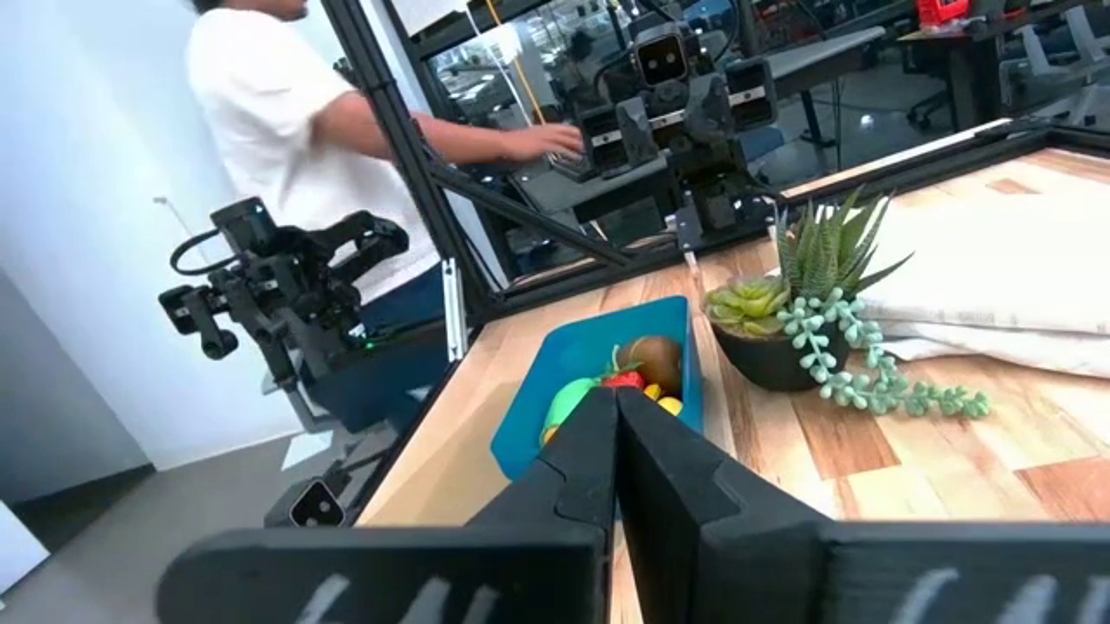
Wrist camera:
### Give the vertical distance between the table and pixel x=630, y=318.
6.1 centimetres.

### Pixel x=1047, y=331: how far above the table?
2.1 centimetres.

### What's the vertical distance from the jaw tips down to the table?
19.2 centimetres.

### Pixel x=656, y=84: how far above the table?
22.3 centimetres.

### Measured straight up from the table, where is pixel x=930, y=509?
0.0 centimetres.

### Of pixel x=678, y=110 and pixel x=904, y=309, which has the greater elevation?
Pixel x=678, y=110.

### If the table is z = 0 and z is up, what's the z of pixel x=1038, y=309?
3.3 centimetres.

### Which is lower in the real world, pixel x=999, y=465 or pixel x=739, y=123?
Pixel x=999, y=465.

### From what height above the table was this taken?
24.9 centimetres.

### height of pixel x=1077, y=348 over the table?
1.6 centimetres.

